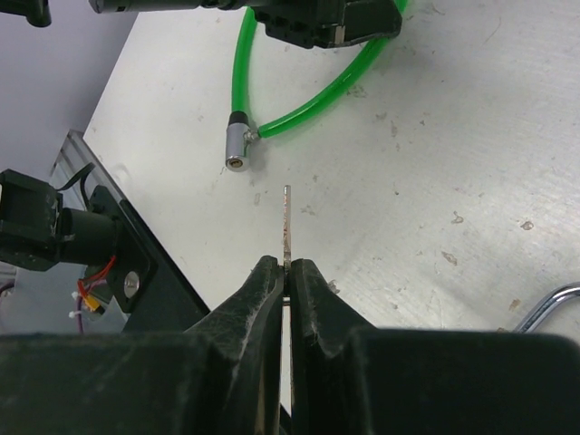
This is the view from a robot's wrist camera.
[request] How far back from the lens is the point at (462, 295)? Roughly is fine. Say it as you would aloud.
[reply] Twenty-two centimetres
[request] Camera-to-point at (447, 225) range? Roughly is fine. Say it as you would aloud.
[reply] Twenty-four centimetres
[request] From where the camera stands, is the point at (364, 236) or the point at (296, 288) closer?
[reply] The point at (296, 288)
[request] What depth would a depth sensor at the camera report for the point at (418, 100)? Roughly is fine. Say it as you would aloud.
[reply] Twenty-seven centimetres
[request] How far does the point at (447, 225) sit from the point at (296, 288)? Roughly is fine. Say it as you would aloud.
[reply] Sixteen centimetres
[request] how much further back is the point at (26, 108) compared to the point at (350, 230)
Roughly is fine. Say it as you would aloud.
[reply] Thirty-three centimetres
